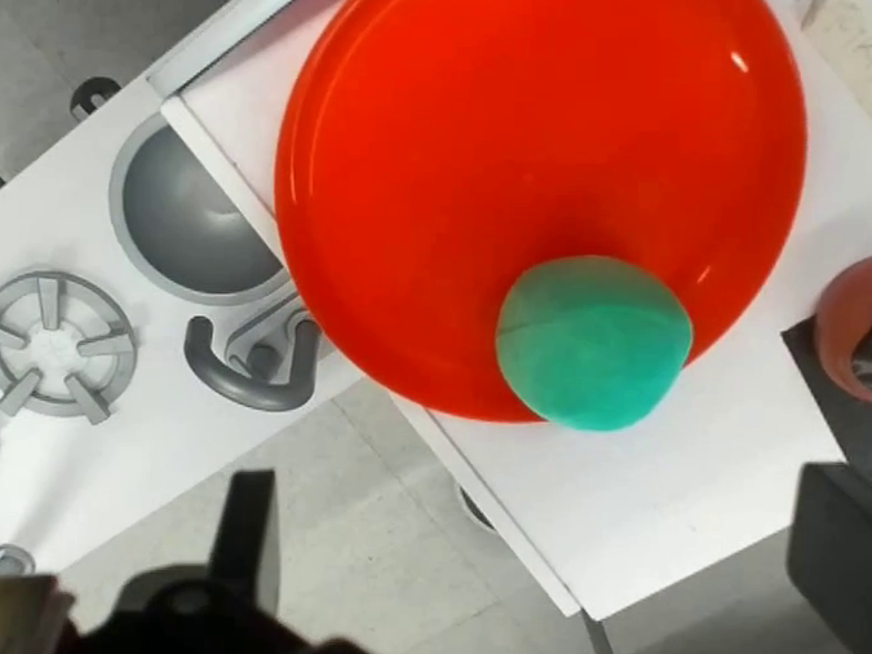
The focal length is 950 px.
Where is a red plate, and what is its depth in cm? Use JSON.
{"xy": [538, 104], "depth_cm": 33.0}
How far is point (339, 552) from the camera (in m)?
1.462
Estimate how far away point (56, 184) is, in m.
0.742
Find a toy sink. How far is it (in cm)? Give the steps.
Position in the image: (195, 211)
Opposite edges: (119, 154), (239, 302)
Span in the image = sqrt((239 - 119)^2 + (302 - 154)^2) = 191 px
Real span ≈ 14.7 cm
Distance from the camera = focal length * real span / span in the image = 950 * 14.7 / 191 = 73.1 cm
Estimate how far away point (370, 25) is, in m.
0.319
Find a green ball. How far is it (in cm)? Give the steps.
Position in the image: (593, 344)
Opposite edges: (500, 313), (680, 373)
Span in the image = sqrt((680 - 500)^2 + (373 - 313)^2) = 190 px
Real span ≈ 6.6 cm
Distance from the camera = focal length * real span / span in the image = 950 * 6.6 / 190 = 33.0 cm
